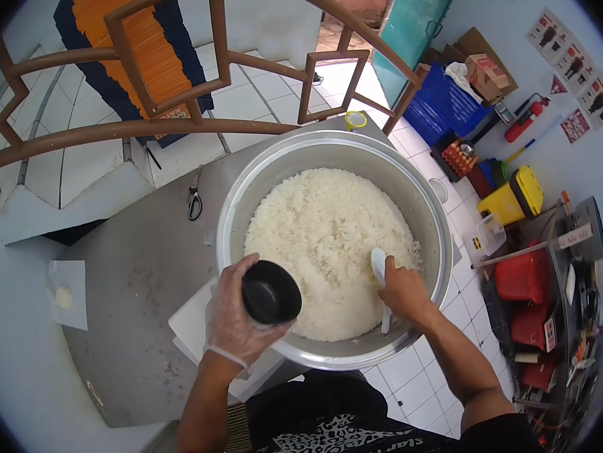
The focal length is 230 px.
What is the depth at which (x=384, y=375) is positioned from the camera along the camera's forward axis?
127.7cm

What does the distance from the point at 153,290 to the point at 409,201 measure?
751 millimetres

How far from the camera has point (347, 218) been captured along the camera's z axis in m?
0.528

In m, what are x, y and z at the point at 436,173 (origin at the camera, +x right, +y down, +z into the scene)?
(1.263, -0.491, 1.864)

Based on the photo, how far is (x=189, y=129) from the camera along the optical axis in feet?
1.888

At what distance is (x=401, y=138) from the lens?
6.451 feet

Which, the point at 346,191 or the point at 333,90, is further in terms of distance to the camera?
the point at 333,90

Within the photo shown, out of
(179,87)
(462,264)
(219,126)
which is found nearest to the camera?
(179,87)

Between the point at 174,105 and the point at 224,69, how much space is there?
15.9 centimetres

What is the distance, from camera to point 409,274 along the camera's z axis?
1.310 feet

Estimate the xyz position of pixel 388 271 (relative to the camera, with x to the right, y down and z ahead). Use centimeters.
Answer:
(16.9, 8.7, 42.4)

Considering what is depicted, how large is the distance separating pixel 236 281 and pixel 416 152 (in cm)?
216.7

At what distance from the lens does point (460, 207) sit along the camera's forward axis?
1734 millimetres

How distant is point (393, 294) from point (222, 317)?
0.304 m

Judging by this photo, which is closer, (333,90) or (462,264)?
(462,264)

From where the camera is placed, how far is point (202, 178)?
0.688m

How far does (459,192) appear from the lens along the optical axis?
1.781 m

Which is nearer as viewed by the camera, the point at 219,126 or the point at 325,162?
the point at 325,162

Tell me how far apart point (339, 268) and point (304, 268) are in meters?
0.080

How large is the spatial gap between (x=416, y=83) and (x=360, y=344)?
1106 mm

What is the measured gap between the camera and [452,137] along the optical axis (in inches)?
70.91

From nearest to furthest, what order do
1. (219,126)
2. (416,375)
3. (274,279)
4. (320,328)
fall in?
(274,279) < (320,328) < (219,126) < (416,375)

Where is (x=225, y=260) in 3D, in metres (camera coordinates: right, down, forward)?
(-0.135, 0.060, 0.394)
